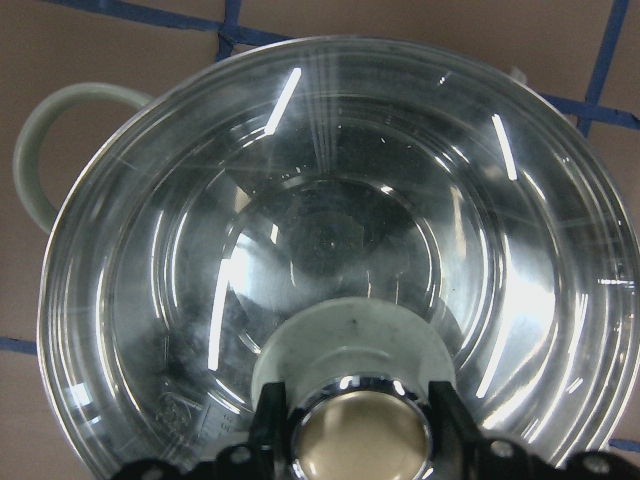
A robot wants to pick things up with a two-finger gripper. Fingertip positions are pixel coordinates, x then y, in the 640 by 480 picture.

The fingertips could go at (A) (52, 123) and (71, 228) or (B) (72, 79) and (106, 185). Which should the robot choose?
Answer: A

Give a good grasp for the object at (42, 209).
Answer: [[2, 132], [115, 236]]

